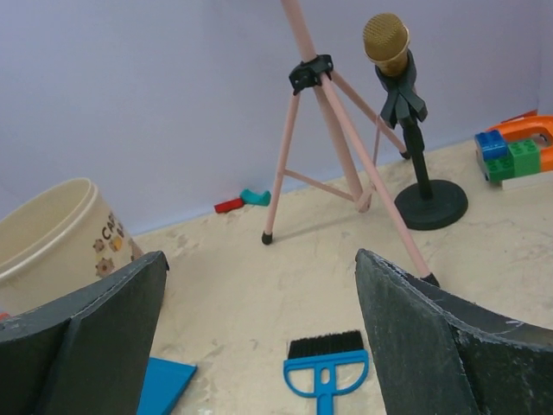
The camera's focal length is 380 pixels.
How far is the blue hand brush at x=319, y=354 laterally from where the fingertips are, in cm? Format: JSON Positive means right.
=> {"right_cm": 7.6}
Looking at this photo, what's the depth of the blue hand brush at x=319, y=354, in cm? Format: JSON
=> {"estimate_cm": 47.6}
